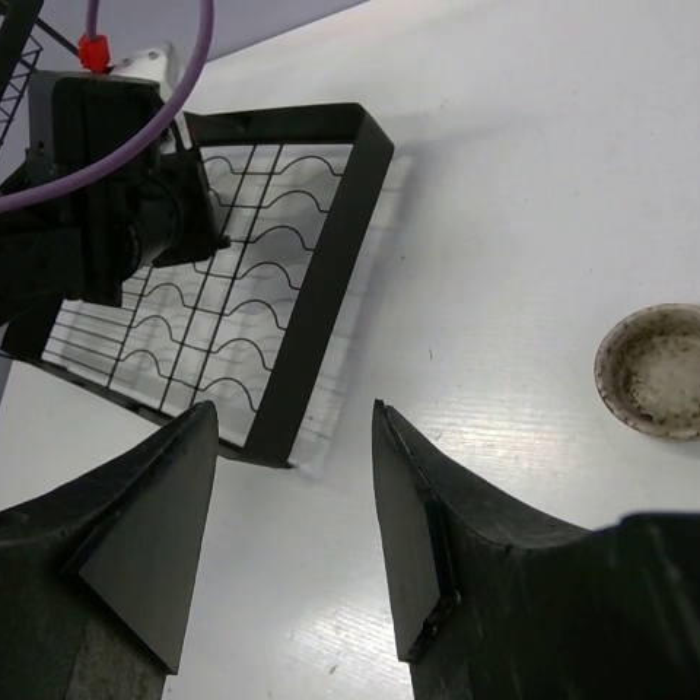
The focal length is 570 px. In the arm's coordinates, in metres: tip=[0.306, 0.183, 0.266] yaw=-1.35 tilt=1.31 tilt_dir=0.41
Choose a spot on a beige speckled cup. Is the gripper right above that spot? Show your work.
Beige speckled cup: pixel (674, 365)
Spot straight below the gripper: (550, 503)
Error right in the picture ≈ 0.079 m
Error up in the picture ≈ 0.070 m
Picture right, in the arm's axes = (cos(yaw), sin(yaw)) = (cos(-1.35), sin(-1.35)) = (0.219, -0.976)
Picture up, in the arm's axes = (-sin(yaw), cos(yaw)) = (0.976, 0.219)
Move = error right × picture right + error up × picture up = 0.079 × (0.219, -0.976) + 0.070 × (0.976, 0.219) = (0.086, -0.062) m
New position = tip + move = (0.306, 0.183) + (0.086, -0.062) = (0.392, 0.121) m
Distance to move = √(0.086² + (-0.062)²) = 0.106 m
Lined up (within 0.02 m)? 0.106 ≥ 0.02, so no
